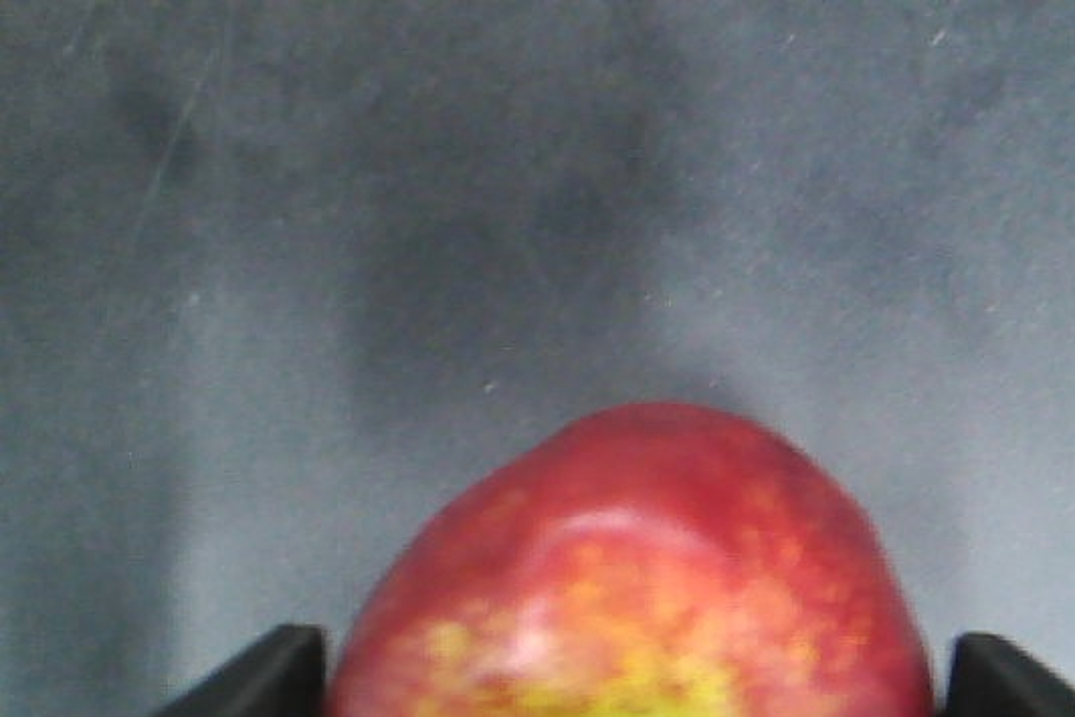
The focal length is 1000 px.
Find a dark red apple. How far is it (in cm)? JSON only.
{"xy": [629, 715], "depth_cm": 9.7}
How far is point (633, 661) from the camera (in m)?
0.096
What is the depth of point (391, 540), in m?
0.167
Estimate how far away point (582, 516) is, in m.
0.100
